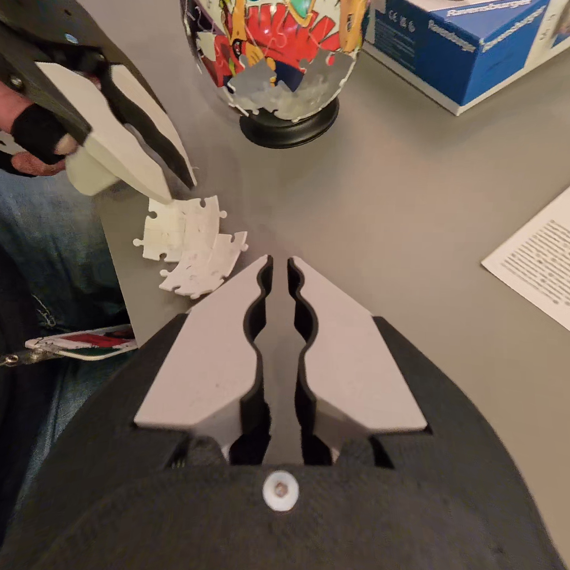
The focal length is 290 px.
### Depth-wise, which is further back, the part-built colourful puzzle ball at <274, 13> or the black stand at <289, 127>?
The black stand

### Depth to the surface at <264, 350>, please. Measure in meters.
Roughly 0.188 m

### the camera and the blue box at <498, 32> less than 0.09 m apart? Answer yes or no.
No

